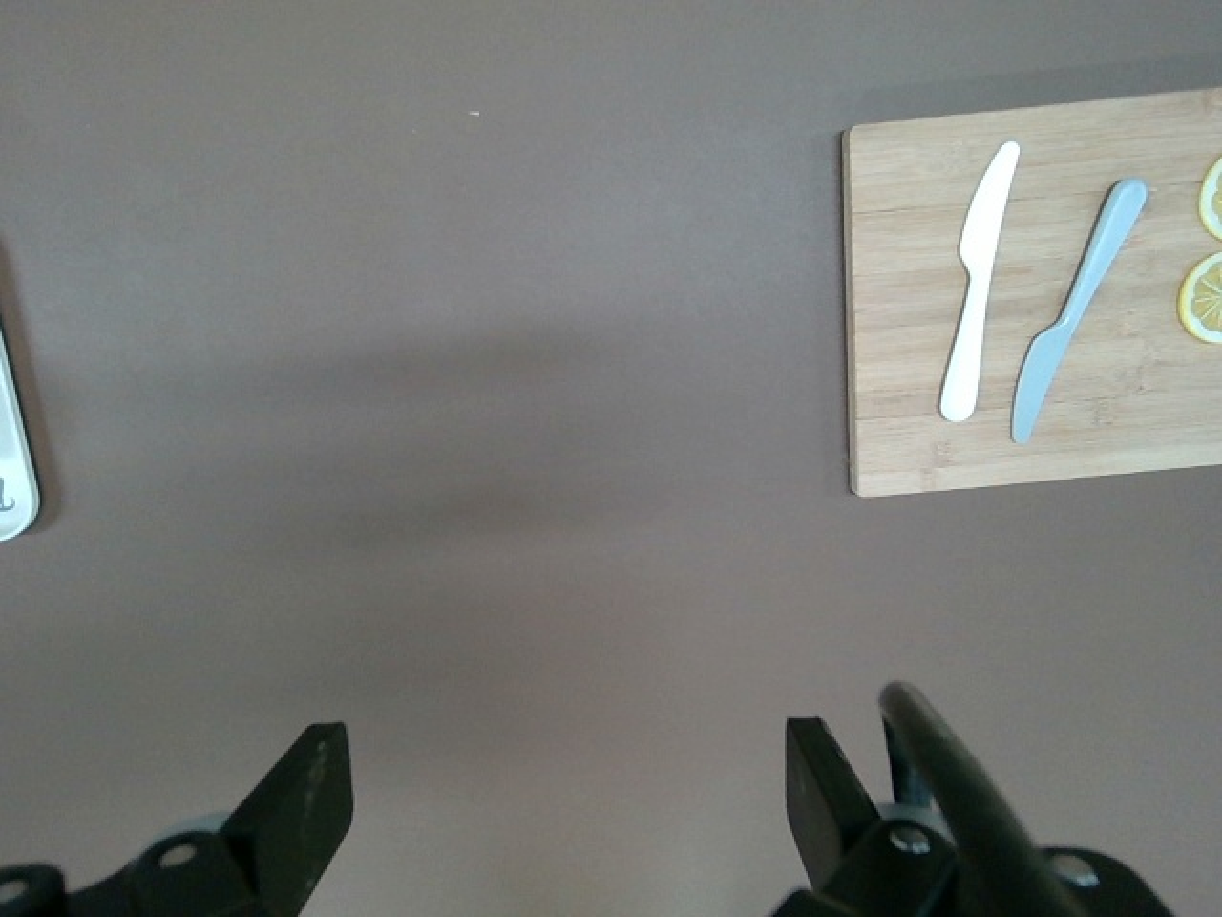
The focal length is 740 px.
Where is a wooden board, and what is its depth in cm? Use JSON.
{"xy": [1131, 405], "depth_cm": 49.4}
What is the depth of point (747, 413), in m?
0.500
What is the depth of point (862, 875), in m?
0.097
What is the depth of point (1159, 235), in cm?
46.7
